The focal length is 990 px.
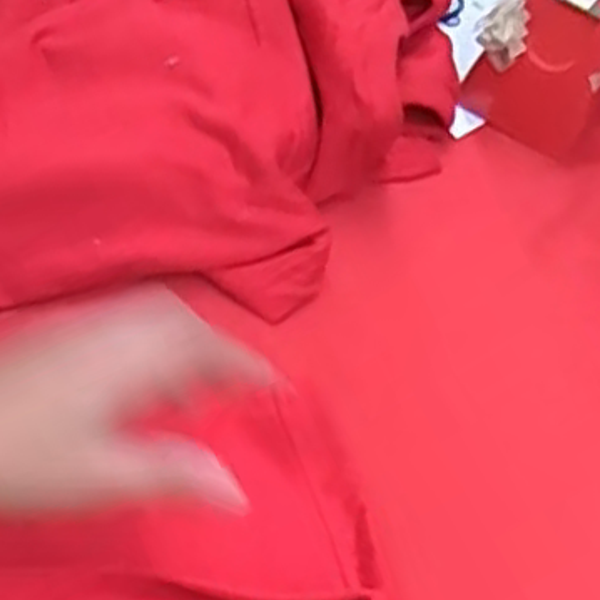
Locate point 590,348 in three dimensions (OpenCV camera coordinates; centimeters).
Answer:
(15.2, 2.7, 55.0)

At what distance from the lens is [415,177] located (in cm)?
59.8

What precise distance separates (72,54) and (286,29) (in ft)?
0.40

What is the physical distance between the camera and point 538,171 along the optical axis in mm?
610

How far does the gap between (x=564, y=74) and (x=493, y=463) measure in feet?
0.74

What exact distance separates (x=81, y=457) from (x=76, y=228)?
183mm

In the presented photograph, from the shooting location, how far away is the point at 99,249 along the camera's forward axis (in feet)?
1.67

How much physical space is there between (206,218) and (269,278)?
4.6cm

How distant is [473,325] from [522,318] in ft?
0.09

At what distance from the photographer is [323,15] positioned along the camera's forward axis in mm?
561

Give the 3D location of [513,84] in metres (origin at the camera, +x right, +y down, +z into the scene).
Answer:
(0.120, -0.122, 0.597)

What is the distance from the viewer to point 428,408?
0.52 m

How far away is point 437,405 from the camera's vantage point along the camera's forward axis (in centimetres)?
52.0

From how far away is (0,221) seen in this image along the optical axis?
49.3 centimetres

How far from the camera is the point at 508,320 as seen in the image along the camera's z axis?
0.55 metres

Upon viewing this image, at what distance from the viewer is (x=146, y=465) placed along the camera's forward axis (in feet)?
1.19

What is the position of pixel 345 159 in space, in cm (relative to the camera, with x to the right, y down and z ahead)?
(2.3, -7.5, 55.1)

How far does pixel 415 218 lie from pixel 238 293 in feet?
0.38
